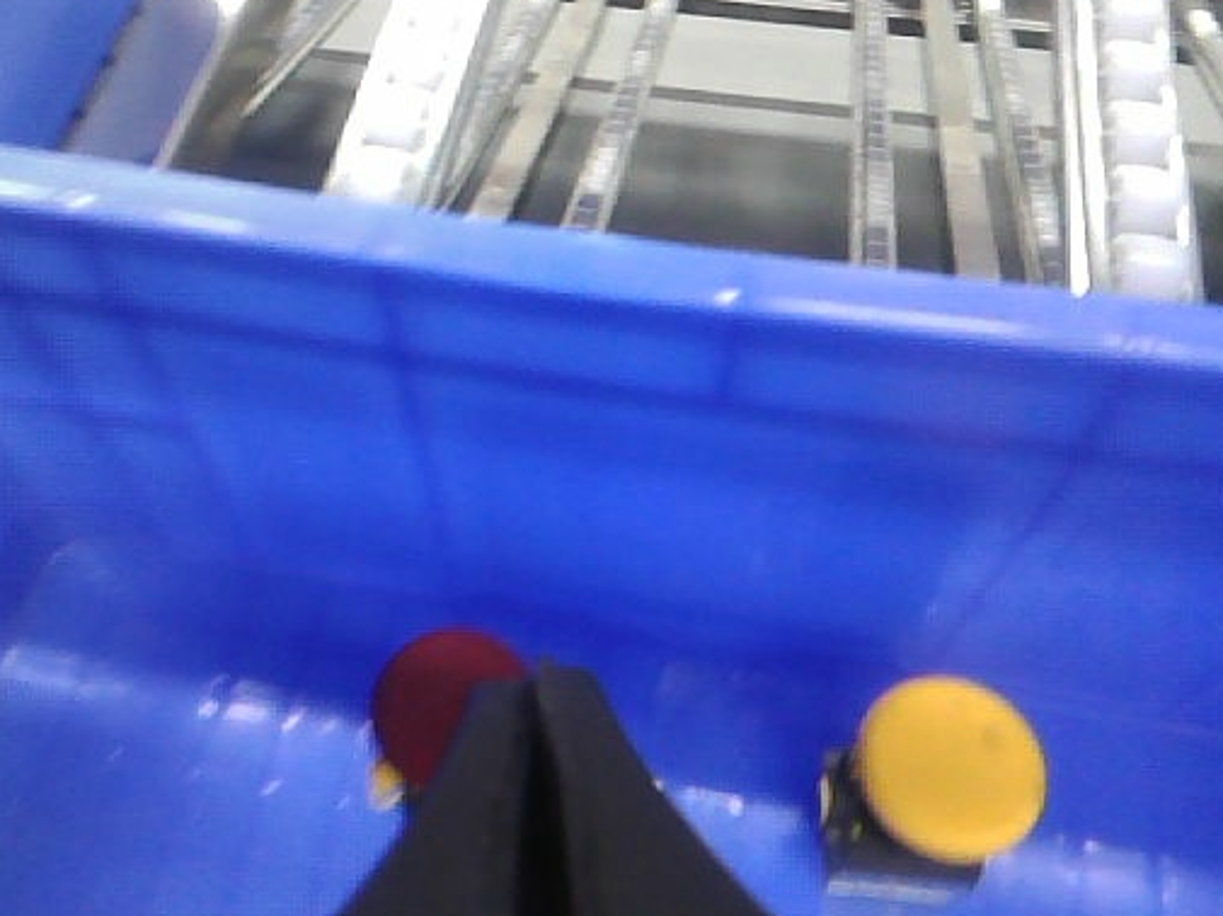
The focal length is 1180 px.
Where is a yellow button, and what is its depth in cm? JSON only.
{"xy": [948, 757], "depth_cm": 24.7}
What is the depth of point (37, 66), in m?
0.422
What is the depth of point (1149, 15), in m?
0.466
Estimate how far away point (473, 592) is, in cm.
34.1
